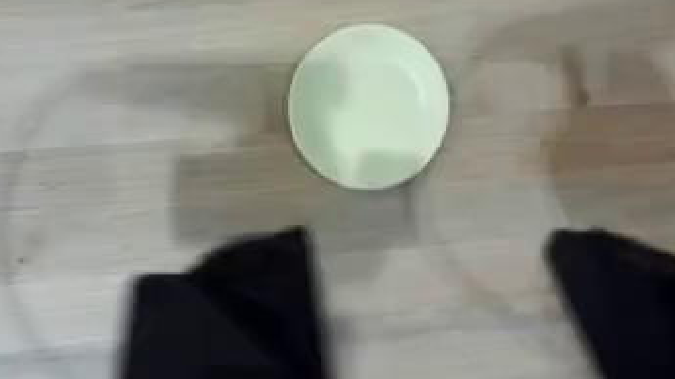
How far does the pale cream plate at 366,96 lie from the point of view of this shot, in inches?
It's about 19.8 inches away.

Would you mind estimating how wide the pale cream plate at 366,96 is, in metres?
0.114 metres or so.

